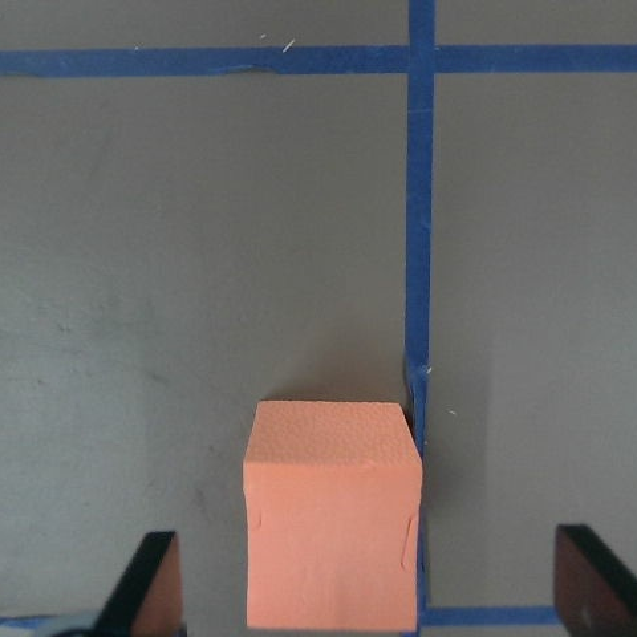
fingertips to the orange block along approach axis = 0.040 metres
gripper-frame in-plane TCP move to the orange block = left: 0.008 metres and up: 0.006 metres
